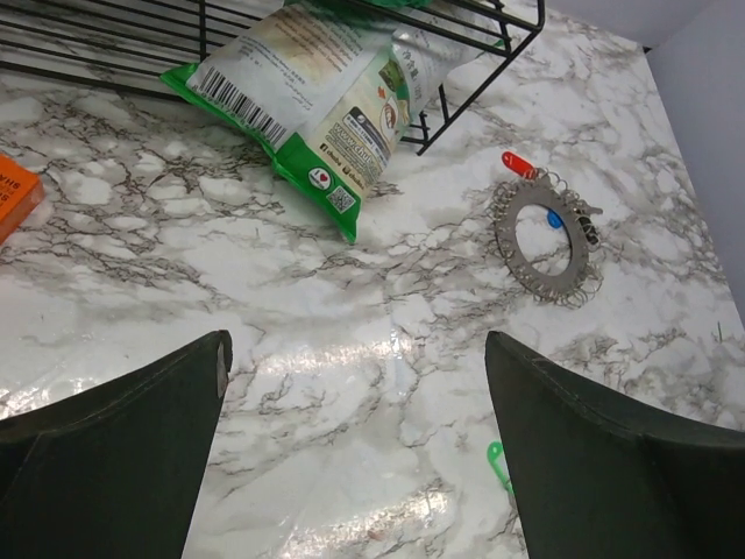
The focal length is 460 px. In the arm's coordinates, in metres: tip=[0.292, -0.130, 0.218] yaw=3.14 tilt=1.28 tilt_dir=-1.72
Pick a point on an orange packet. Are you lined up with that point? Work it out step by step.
Orange packet: pixel (21, 191)
Spot straight below the gripper: (236, 407)
Gap right in the image ≈ -0.147 m
Gap up in the image ≈ 0.118 m
Image right, in the arm's axes = (cos(yaw), sin(yaw)) = (cos(3.14), sin(3.14)) = (-1.000, 0.002)
Image up, in the arm's axes = (-sin(yaw), cos(yaw)) = (-0.002, -1.000)
Move = gap right * image right + gap up * image up = -0.147 * (-1.000, 0.002) + 0.118 * (-0.002, -1.000) = (0.147, -0.118) m
New position = tip + move = (0.292, -0.130) + (0.147, -0.118) = (0.439, -0.248) m
Distance to move = sqrt(0.147^2 + (-0.118)^2) = 0.189 m
Lined up (within 0.02 m)? 0.189 >= 0.02, so no
